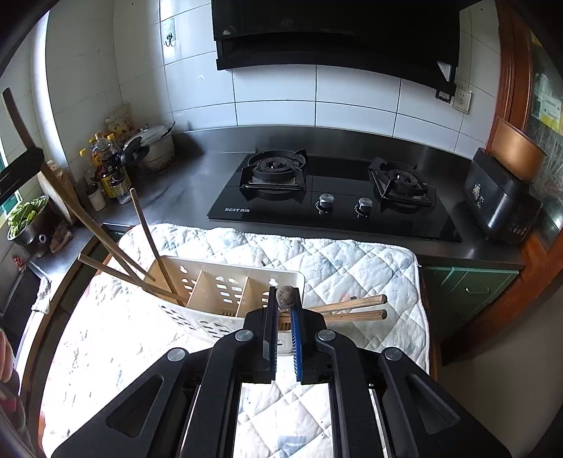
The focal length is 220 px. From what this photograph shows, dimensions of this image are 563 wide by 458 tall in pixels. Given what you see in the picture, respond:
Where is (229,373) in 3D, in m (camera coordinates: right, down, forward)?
(-0.016, 0.041, 0.056)

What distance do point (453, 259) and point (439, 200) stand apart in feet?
0.906

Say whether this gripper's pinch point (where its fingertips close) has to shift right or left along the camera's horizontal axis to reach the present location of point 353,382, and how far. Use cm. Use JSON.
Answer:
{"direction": "right", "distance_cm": 2.0}

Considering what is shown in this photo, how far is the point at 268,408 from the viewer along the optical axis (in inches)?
9.49

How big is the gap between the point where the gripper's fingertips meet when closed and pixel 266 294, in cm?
14.8

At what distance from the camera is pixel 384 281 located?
0.383m

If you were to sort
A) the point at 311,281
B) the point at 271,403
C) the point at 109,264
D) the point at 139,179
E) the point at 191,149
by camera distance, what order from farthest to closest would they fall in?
the point at 191,149
the point at 139,179
the point at 109,264
the point at 311,281
the point at 271,403

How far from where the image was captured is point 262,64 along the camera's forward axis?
0.582 metres

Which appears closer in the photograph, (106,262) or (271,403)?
(271,403)

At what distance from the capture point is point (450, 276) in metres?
0.483

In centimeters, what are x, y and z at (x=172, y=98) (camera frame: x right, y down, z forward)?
(-50.3, -65.6, 75.6)

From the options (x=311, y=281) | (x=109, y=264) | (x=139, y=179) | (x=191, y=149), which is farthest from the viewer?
(x=191, y=149)

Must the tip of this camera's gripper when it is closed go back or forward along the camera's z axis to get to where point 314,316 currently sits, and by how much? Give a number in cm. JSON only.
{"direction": "back", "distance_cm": 3.6}

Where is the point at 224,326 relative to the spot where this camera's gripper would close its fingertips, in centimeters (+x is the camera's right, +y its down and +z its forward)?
(-6.3, 5.9, 9.4)

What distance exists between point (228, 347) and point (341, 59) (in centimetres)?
82.6

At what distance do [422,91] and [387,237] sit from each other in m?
0.652

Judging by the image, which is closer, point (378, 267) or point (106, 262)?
point (378, 267)

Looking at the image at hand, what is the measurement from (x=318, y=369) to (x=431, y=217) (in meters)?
0.675

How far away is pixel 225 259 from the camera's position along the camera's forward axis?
1.444 feet

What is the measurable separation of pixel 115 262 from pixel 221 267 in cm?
40.2

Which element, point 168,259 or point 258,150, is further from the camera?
point 258,150

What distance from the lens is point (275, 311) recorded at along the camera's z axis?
9.9cm

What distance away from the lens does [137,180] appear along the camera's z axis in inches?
31.43

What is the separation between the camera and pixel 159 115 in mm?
818

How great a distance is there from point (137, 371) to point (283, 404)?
253 mm

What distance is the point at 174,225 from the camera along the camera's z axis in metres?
0.523

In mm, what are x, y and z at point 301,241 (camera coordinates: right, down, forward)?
(45, 3, 470)
